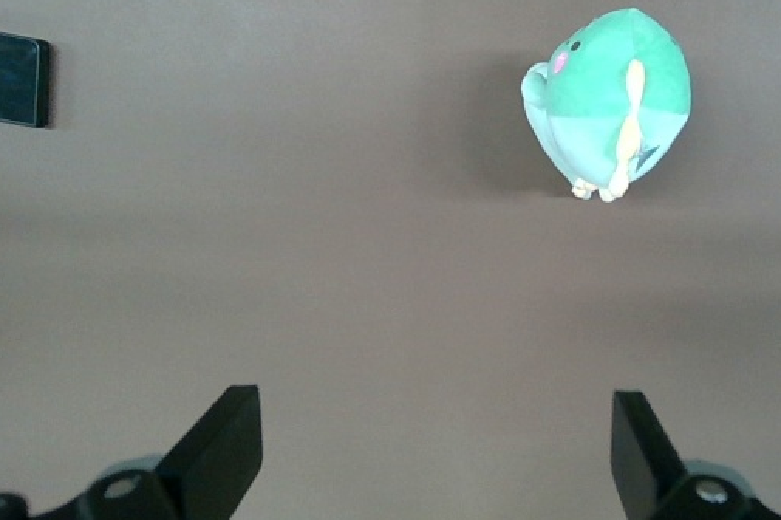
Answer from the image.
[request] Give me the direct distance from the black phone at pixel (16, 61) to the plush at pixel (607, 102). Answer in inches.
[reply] About 22.1 in
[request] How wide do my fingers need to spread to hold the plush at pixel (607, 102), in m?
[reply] About 0.108 m
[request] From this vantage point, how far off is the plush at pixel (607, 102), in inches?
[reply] About 15.8 in
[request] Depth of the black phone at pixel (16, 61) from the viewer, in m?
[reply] About 0.569 m
